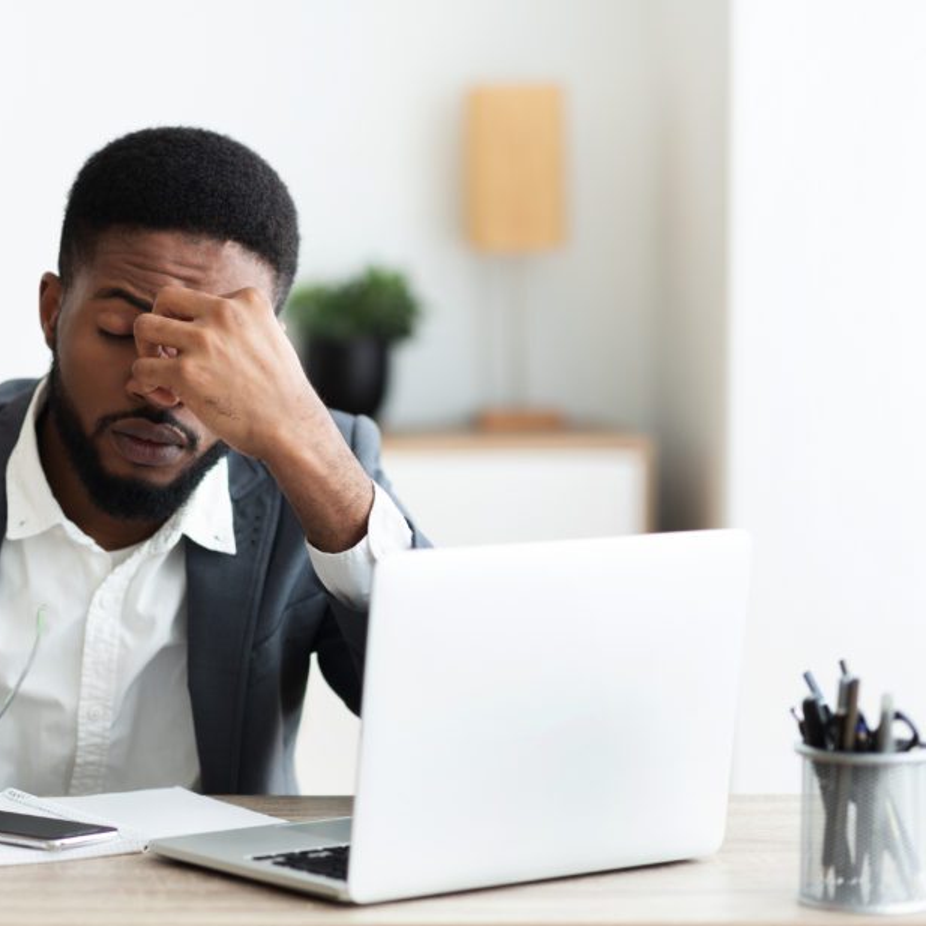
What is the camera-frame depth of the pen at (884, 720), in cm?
267.2
